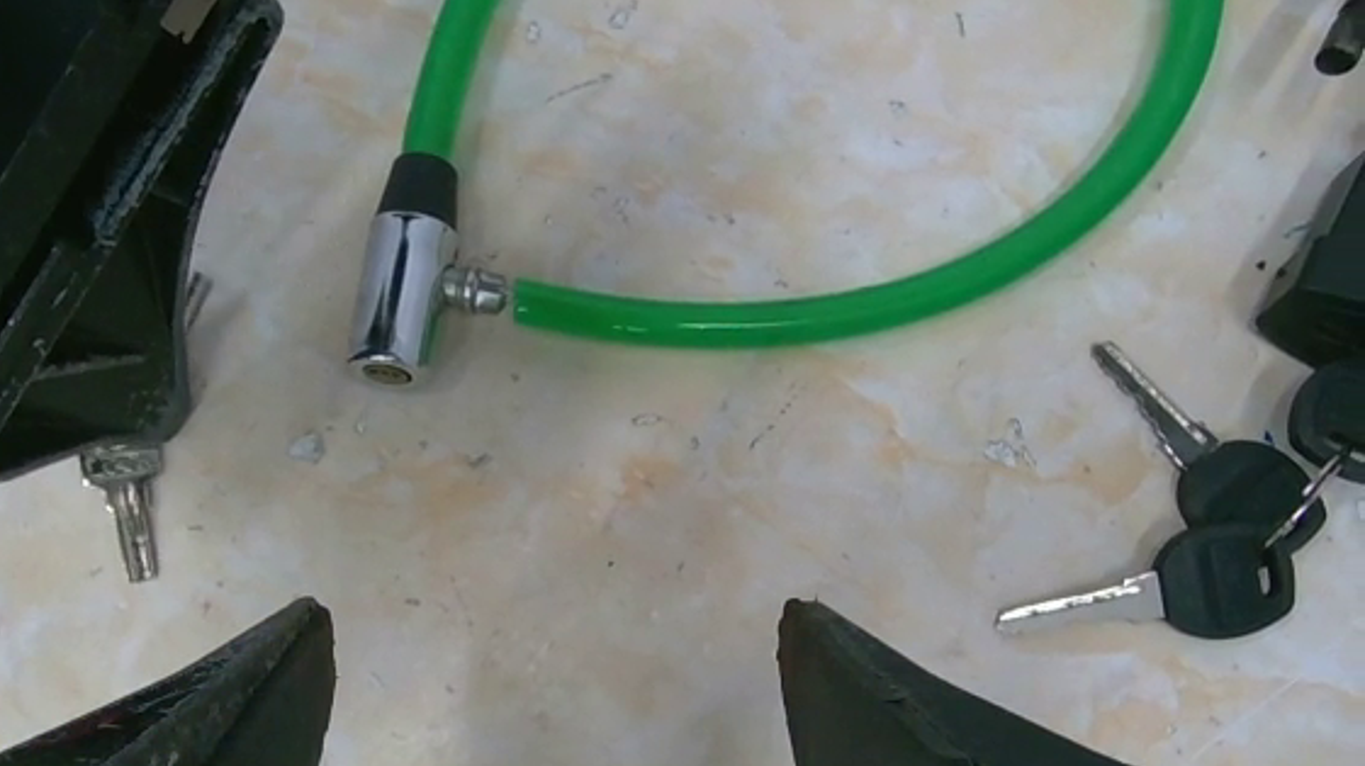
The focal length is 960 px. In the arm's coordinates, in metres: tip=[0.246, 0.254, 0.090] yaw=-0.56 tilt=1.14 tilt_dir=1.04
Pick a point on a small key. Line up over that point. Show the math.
Small key: at (1222, 584)
Where the gripper would land: (585, 663)
Gap right in the picture: about 0.142 m
Gap up in the picture: about 0.016 m
Picture right, in the arm's axes = (cos(yaw), sin(yaw)) = (cos(-0.56), sin(-0.56)) = (0.847, -0.531)
Picture up, in the arm's axes = (-sin(yaw), cos(yaw)) = (0.531, 0.847)
Move = gap right * picture right + gap up * picture up = 0.142 * (0.847, -0.531) + 0.016 * (0.531, 0.847) = (0.129, -0.062) m
New position = tip + move = (0.246, 0.254) + (0.129, -0.062) = (0.375, 0.192) m
Distance to move = sqrt(0.129^2 + (-0.062)^2) = 0.143 m
Lined up already (within 0.02 m)? 0.143 >= 0.02, so no
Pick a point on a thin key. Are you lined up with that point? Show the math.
Thin key: at (125, 470)
Where the gripper would land: (585, 663)
Gap right in the picture: about -0.115 m
Gap up in the picture: about 0.046 m
Picture right, in the arm's axes = (cos(yaw), sin(yaw)) = (cos(-0.56), sin(-0.56)) = (0.847, -0.531)
Picture up, in the arm's axes = (-sin(yaw), cos(yaw)) = (0.531, 0.847)
Move = gap right * picture right + gap up * picture up = -0.115 * (0.847, -0.531) + 0.046 * (0.531, 0.847) = (-0.073, 0.100) m
New position = tip + move = (0.246, 0.254) + (-0.073, 0.100) = (0.173, 0.354) m
Distance to move = sqrt((-0.073)^2 + 0.100^2) = 0.124 m
Lined up (within 0.02 m)? 0.124 >= 0.02, so no
